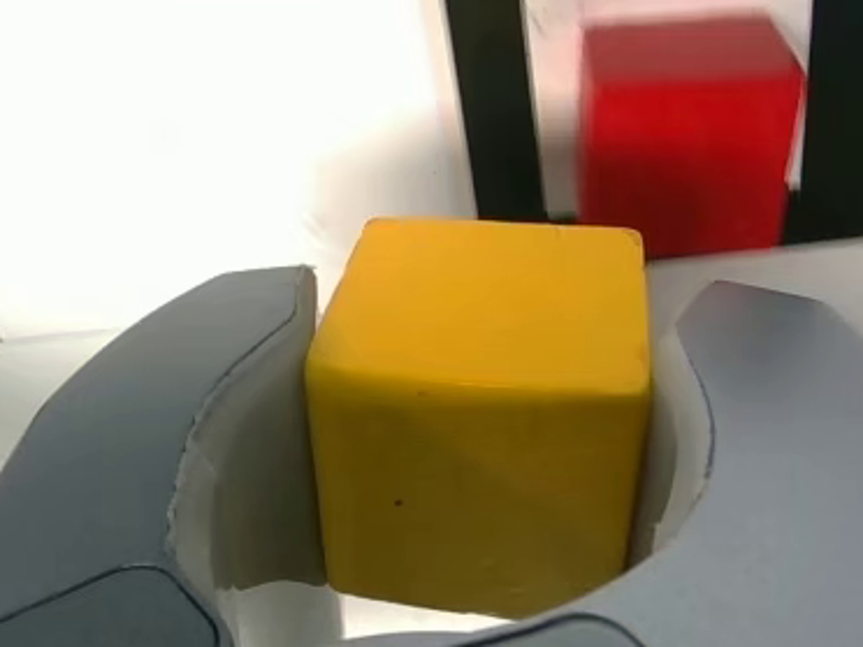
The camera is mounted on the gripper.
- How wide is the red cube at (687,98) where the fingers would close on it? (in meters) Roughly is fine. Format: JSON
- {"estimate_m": 0.04}
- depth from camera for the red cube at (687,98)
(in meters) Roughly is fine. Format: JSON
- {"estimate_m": 0.17}
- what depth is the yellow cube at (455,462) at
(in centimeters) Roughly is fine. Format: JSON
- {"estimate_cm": 10}
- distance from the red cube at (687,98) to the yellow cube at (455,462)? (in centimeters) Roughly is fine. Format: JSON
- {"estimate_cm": 11}
